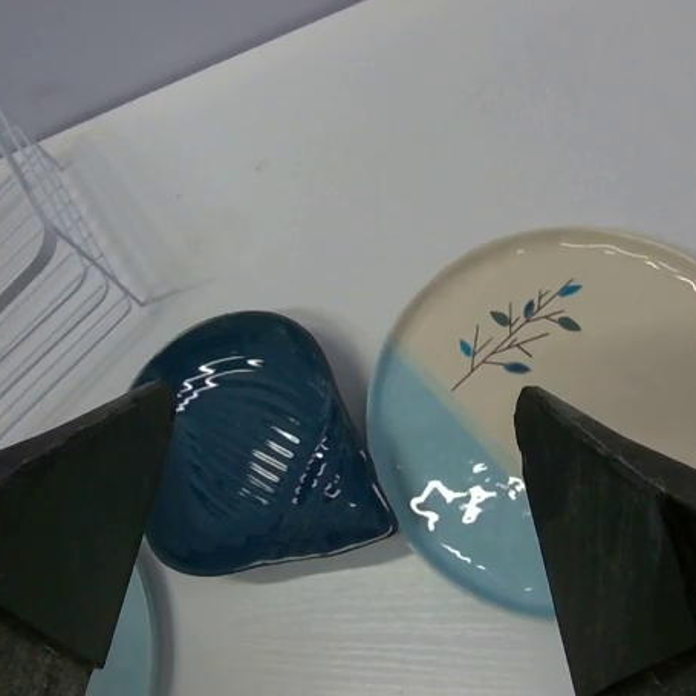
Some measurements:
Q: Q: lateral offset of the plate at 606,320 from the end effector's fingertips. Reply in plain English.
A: About 136 mm right, I think.
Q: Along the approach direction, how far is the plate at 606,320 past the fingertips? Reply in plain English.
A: Looks like 129 mm.
